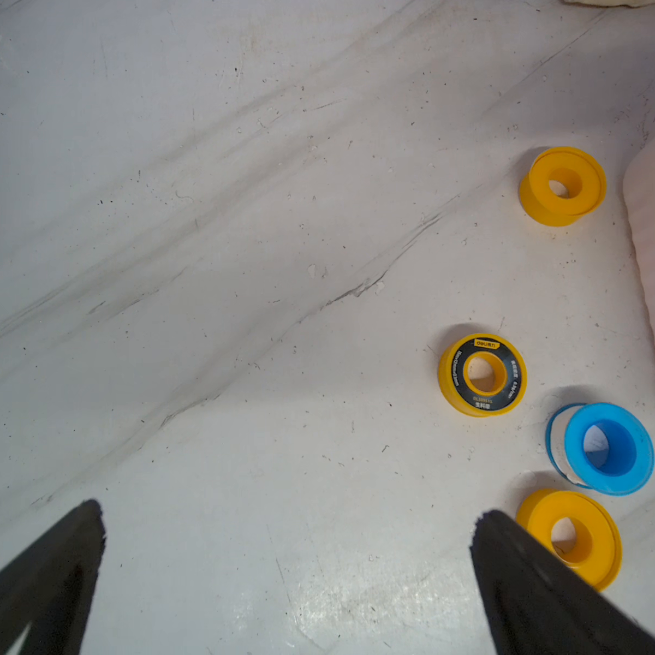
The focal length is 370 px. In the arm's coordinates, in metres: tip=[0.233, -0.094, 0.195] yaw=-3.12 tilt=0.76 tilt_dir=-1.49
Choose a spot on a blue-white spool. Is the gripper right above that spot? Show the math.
Blue-white spool: at (606, 448)
Going straight down, the gripper lands at: (315, 471)
Error right in the image: about 0.203 m
Error up in the image: about 0.014 m
Image right, in the arm's axes = (cos(yaw), sin(yaw)) = (cos(-3.12), sin(-3.12)) = (-1.000, -0.022)
Image up, in the arm's axes = (-sin(yaw), cos(yaw)) = (0.022, -1.000)
Move = error right * image right + error up * image up = 0.203 * (-1.000, -0.022) + 0.014 * (0.022, -1.000) = (-0.203, -0.018) m
Target = tip + move = (0.233, -0.094) + (-0.203, -0.018) = (0.030, -0.112) m
Distance to move = sqrt((-0.203)^2 + (-0.018)^2) = 0.204 m
Lined up (within 0.02 m)? 0.204 >= 0.02, so no
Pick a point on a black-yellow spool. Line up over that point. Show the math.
Black-yellow spool: at (482, 374)
Going straight down, the gripper lands at: (315, 471)
Error right in the image: about 0.125 m
Error up in the image: about 0.062 m
Image right, in the arm's axes = (cos(yaw), sin(yaw)) = (cos(-3.12), sin(-3.12)) = (-1.000, -0.022)
Image up, in the arm's axes = (-sin(yaw), cos(yaw)) = (0.022, -1.000)
Move = error right * image right + error up * image up = 0.125 * (-1.000, -0.022) + 0.062 * (0.022, -1.000) = (-0.124, -0.065) m
Target = tip + move = (0.233, -0.094) + (-0.124, -0.065) = (0.109, -0.159) m
Distance to move = sqrt((-0.124)^2 + (-0.065)^2) = 0.140 m
Lined up before the move (within 0.02 m)? 0.140 >= 0.02, so no
